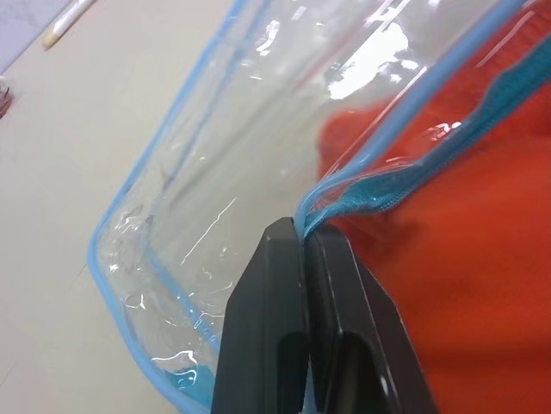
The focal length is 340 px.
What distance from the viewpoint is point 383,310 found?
6.3 centimetres

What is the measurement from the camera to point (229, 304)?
0.065 meters

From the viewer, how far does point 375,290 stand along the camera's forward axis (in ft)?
0.219

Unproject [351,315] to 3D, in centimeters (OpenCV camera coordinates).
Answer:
(1.4, 1.9, 6.1)

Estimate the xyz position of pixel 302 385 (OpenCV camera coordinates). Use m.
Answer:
(0.005, 0.033, 0.063)

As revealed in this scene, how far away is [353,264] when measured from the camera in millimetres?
71

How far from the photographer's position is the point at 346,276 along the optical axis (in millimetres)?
68

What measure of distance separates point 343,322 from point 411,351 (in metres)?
0.013

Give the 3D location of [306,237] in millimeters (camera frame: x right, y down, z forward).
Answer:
(7, 7, 81)

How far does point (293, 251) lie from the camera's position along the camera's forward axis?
0.073m

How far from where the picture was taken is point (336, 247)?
0.074m

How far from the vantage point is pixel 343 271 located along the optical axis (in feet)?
0.225

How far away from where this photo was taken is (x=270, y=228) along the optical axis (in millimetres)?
80
